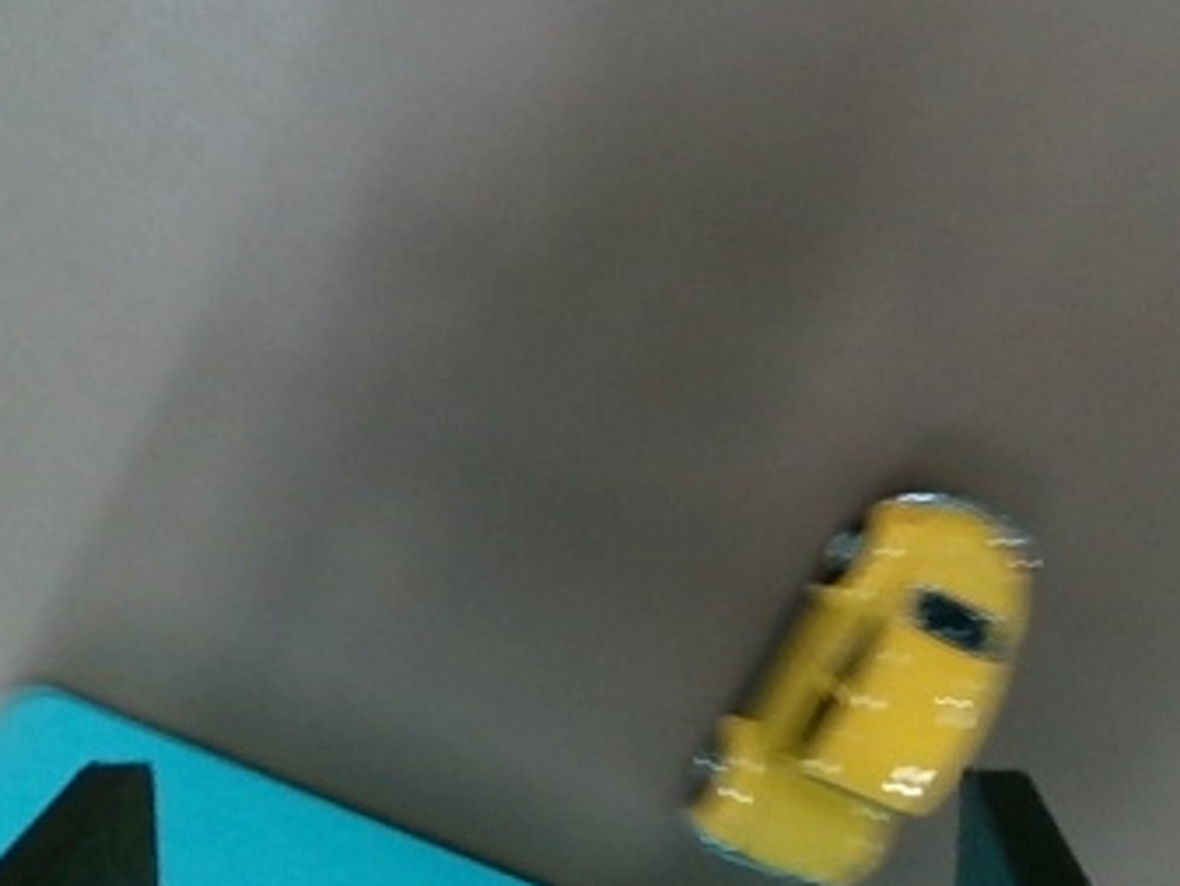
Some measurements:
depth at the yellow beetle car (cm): 27.9
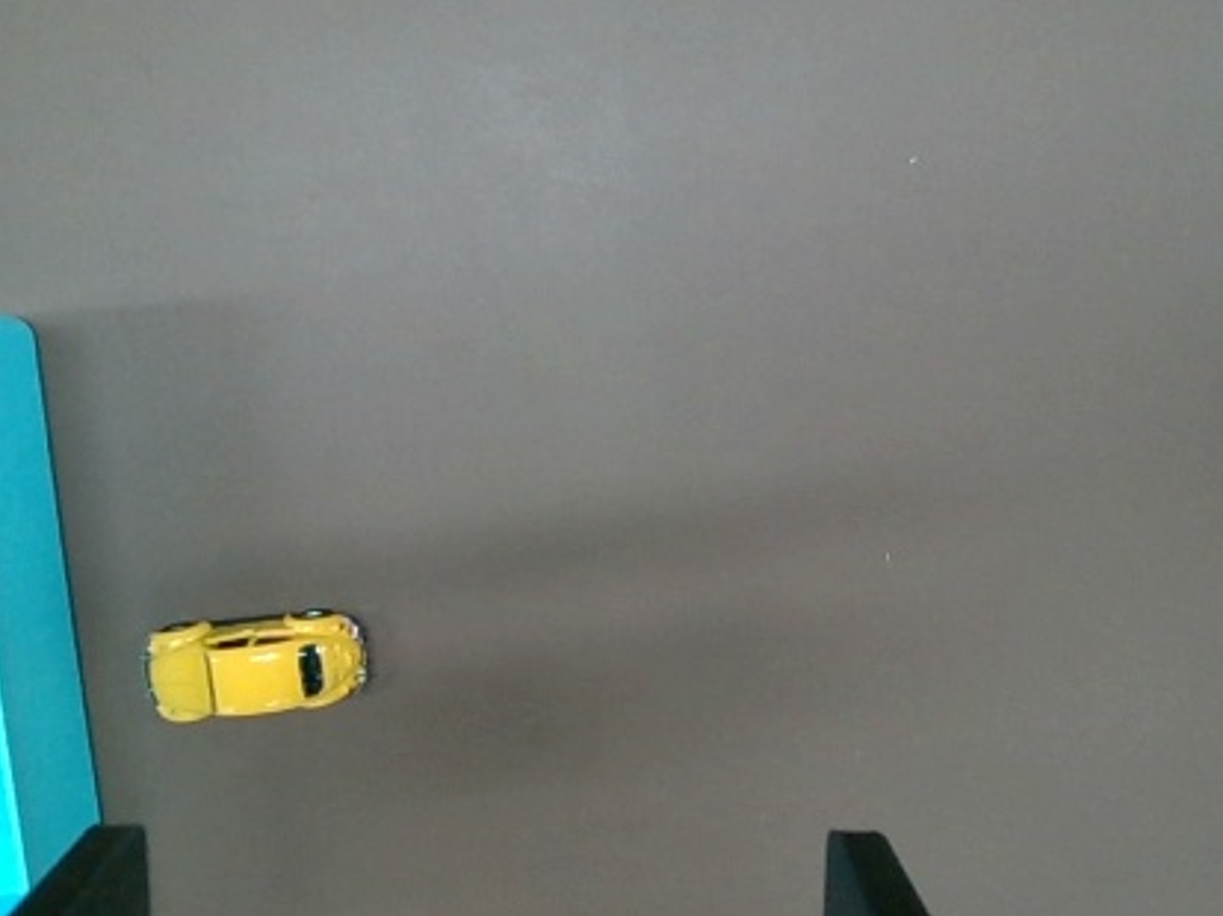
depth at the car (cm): 50.7
